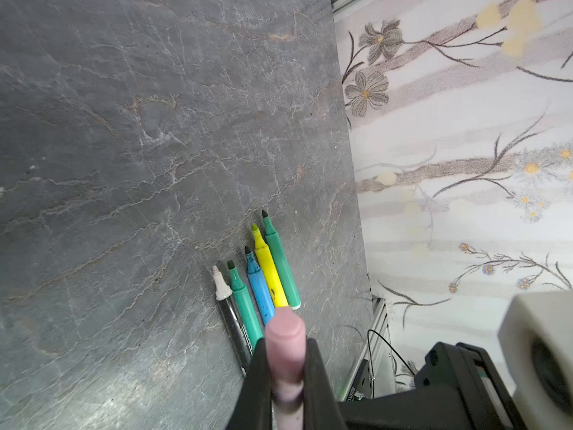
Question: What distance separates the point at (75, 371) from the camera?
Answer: Measured from the camera, the point at (75, 371) is 5.2 inches away.

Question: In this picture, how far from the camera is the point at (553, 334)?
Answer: The point at (553, 334) appears at a camera distance of 2.6 inches.

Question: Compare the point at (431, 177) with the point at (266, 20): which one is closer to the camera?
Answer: In this photo, of the point at (431, 177) and the point at (266, 20), the one closer to the camera is the point at (266, 20).

